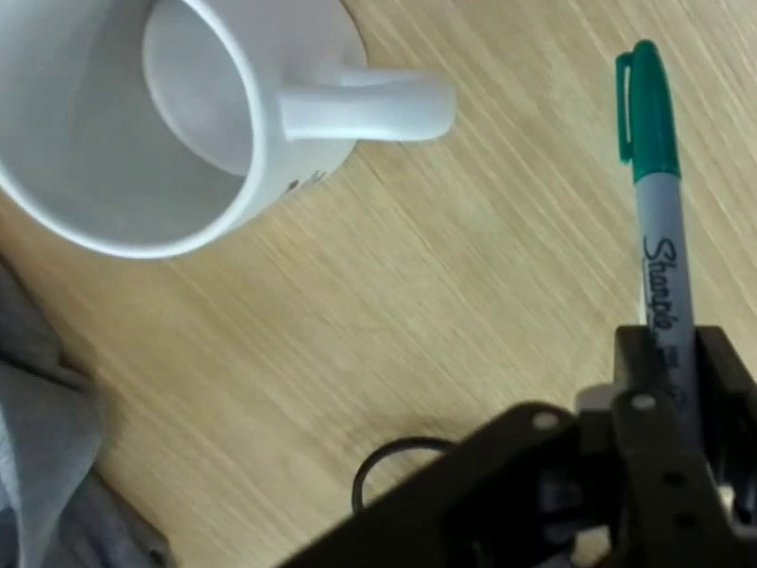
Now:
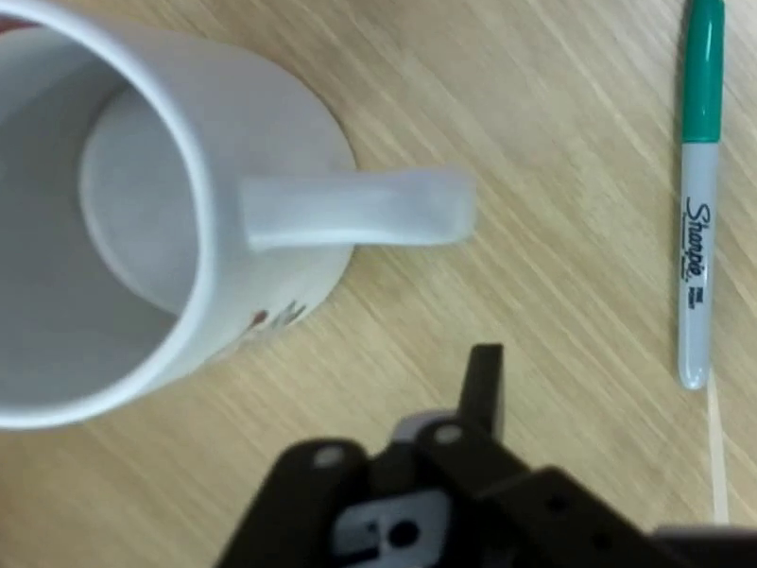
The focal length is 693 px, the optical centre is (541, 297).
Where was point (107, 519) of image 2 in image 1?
[177, 324]
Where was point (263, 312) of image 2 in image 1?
[295, 181]
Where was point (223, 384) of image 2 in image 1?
[262, 227]
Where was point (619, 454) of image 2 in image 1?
[572, 299]
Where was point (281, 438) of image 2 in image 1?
[308, 272]
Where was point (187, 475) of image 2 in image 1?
[236, 295]
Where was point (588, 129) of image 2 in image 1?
[559, 32]
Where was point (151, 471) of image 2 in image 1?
[209, 290]
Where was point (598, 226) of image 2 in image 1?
[564, 116]
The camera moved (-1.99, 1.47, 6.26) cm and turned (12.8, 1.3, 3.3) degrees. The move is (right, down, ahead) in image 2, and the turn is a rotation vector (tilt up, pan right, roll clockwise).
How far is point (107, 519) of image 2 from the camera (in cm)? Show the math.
Match in image 1: (177, 324)
Lens distortion: small
Corrected for the turn = (177, 324) rotated by (-12.8, -1.3, -3.3) degrees = (149, 507)
Disparity in x = 149 - 107 = 42 px
Pixels from centre = 149 - 541 = -392 px
Depth = (focal length · move right - pixels from centre · move ahead) / disparity = (693 · (-1.99) - (-392) · 6.26) / 42 = (-1379.07 - (-2453.92)) / 42 = 1074.85 / 42 = 25.6 cm
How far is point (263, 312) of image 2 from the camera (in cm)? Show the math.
Match in image 1: (295, 181)
Lens distortion: small
Corrected for the turn = (295, 181) rotated by (-12.8, -1.3, -3.3) degrees = (278, 351)
Disparity in y = 351 - 312 = 39 px
Pixels from centre = 351 - 297 = 54 px
Depth = (focal length · move down - pixels from centre · move ahead) / disparity = (693 · 1.47 - 54 · 6.26) / 39 = (1018.71 - 338.04) / 39 = 680.67 / 39 = 17.5 cm
